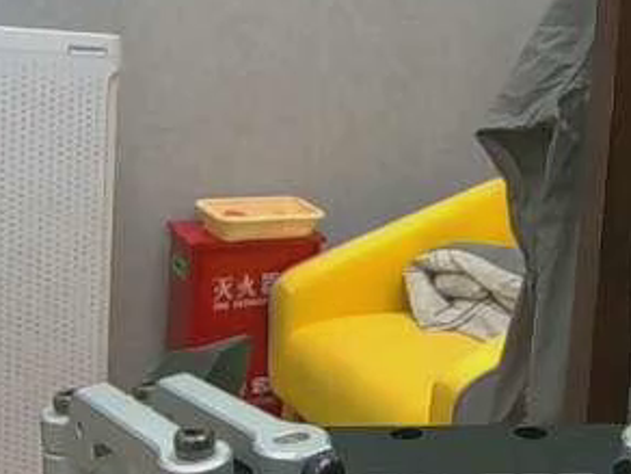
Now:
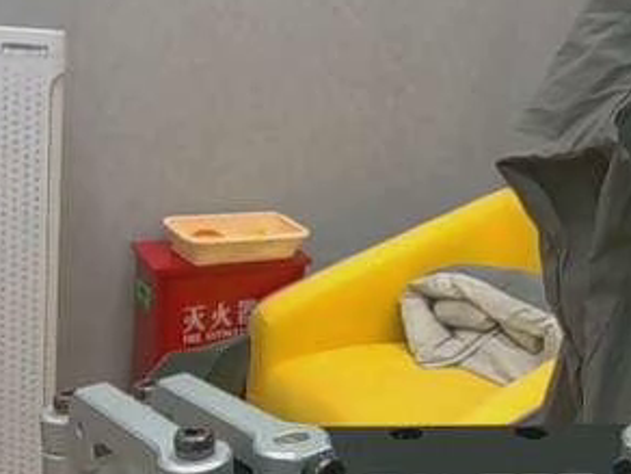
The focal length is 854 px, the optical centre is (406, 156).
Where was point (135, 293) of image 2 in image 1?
[170, 266]
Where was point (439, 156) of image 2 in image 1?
[441, 149]
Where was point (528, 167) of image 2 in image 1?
[499, 136]
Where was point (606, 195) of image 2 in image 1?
[550, 155]
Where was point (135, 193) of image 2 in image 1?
[170, 179]
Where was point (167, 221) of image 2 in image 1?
[200, 203]
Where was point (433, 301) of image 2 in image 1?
[434, 275]
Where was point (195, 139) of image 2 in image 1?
[223, 131]
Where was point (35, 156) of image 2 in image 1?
[95, 142]
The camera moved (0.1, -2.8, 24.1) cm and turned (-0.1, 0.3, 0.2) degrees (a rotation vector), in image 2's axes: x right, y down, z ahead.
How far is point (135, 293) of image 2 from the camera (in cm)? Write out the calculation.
Match in image 1: (170, 266)
Lens distortion: small
With the camera's turn undone = (170, 266) rotated by (0.1, -0.3, -0.2) degrees = (166, 265)
Disparity in x = 166 - 135 = 31 px
Pixels from centre = 166 - 406 = -240 px
Depth = (focal length * move right - pixels from centre * move ahead) / disparity = (854 * 0.1 - (-240) * 24.1) / 31 = (85.4 - (-5784)) / 31 = 5869.4 / 31 = 189.3 cm
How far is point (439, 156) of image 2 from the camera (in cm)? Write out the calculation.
Match in image 1: (441, 149)
Lens distortion: small
With the camera's turn undone = (441, 149) rotated by (0.1, -0.3, -0.2) degrees = (436, 147)
Disparity in y = 147 - 156 = -9 px, too small to triangulate
Depth by eye ≈ 228.4 cm
